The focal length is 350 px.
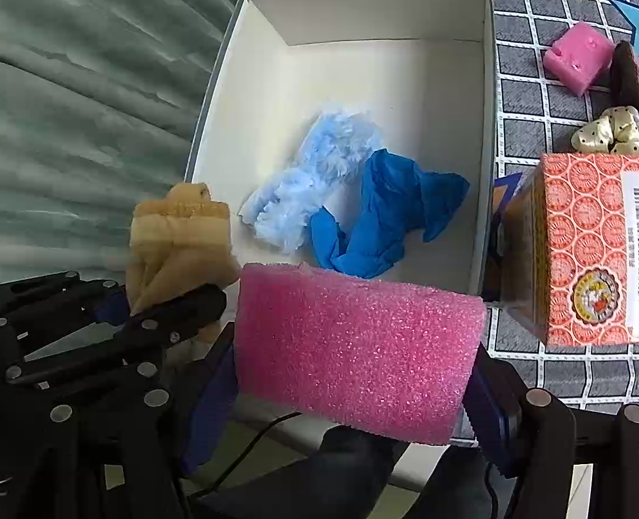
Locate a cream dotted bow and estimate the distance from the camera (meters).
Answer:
(612, 131), 0.183 meters

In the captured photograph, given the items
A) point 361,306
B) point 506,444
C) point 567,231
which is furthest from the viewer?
point 567,231

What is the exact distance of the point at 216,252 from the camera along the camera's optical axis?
0.493ft

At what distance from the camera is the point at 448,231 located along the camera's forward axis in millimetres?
254

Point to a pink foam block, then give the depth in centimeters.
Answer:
[357,342], 8.7 centimeters

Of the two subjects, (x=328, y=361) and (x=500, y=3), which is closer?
(x=328, y=361)

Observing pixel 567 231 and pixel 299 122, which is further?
pixel 299 122

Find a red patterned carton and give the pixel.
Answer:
[609, 245]

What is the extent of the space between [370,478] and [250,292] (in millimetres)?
393

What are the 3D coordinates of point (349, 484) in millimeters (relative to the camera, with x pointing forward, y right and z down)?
(337, 28, 254)

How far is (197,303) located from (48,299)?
0.256 ft

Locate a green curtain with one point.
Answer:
(60,16)

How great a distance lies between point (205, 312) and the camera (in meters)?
0.15

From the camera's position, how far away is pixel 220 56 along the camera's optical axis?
0.775 ft

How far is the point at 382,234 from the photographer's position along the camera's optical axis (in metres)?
0.25

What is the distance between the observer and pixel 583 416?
0.06m

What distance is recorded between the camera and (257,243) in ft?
1.01

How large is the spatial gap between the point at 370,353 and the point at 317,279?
24mm

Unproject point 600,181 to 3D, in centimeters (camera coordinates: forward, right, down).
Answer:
(10.1, 10.7, -2.8)

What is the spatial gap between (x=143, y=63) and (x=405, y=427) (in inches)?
34.49

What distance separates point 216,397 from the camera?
0.09 metres
